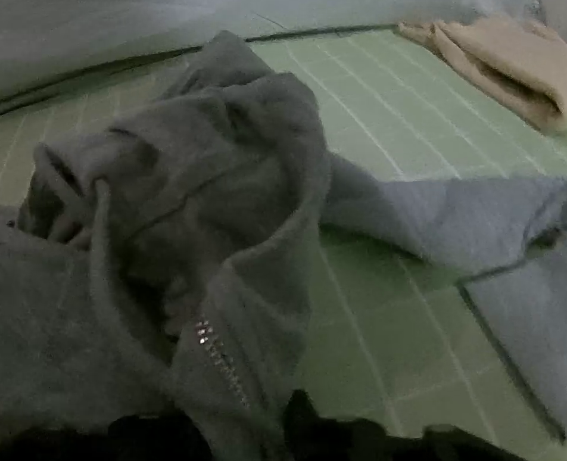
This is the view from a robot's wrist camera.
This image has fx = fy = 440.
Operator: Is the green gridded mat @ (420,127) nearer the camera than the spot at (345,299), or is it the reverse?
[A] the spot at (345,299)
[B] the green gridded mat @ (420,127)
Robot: [A] the spot at (345,299)
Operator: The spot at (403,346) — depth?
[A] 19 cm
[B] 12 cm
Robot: [A] 19 cm
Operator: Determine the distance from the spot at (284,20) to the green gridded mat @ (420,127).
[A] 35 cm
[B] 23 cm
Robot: [B] 23 cm
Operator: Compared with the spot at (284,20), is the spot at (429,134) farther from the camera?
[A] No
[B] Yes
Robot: [A] No
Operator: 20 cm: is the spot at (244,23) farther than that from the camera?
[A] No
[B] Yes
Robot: [B] Yes
